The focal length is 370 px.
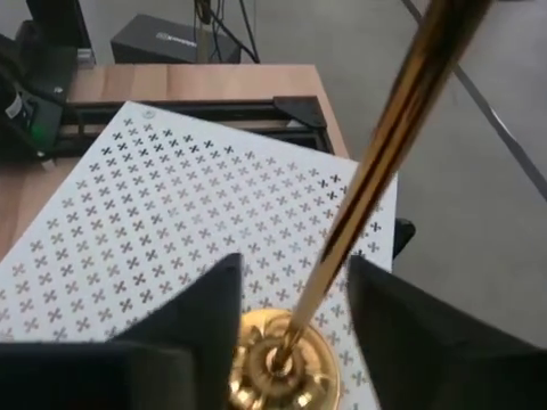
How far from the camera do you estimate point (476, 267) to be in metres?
1.47

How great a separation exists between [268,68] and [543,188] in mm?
1773

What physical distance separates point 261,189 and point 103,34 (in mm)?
2277

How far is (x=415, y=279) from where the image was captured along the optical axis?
1.41 m

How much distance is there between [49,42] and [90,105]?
6.32 inches

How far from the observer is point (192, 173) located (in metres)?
0.26

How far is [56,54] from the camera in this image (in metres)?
0.50

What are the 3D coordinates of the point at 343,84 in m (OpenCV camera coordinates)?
(0.389, -0.671, 2.074)

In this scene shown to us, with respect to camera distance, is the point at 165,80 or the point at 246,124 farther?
the point at 165,80

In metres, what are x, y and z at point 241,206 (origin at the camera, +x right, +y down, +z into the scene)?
(-0.022, 0.001, 0.245)

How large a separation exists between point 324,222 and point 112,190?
0.14 m

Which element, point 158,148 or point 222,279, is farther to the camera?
point 158,148

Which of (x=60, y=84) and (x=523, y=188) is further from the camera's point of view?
(x=523, y=188)

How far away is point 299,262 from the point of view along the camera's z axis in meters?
0.23

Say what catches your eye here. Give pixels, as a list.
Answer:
- tall-stemmed gold candle stick holder [352, 216]

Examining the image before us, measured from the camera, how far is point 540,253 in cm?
155.4

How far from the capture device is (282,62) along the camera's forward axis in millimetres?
2123

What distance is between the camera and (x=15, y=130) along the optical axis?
1.259 feet
